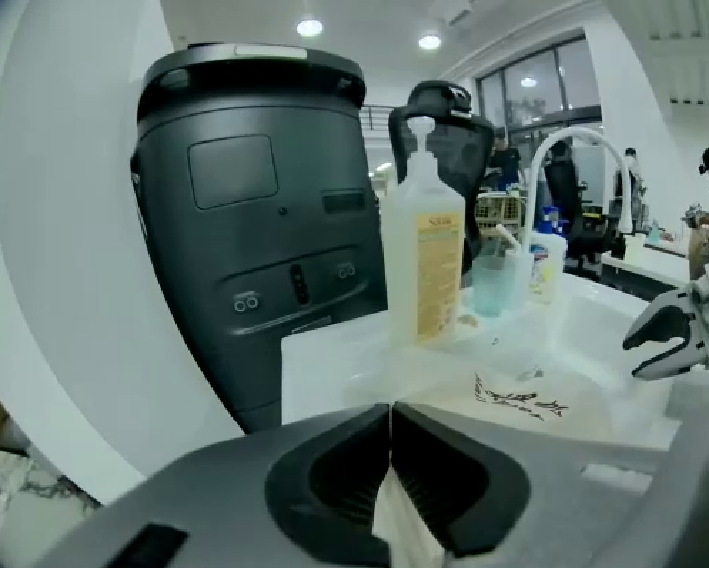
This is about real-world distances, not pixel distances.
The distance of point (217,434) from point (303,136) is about 0.602 meters.
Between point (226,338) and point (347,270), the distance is 0.304 meters.
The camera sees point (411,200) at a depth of 0.219 meters.
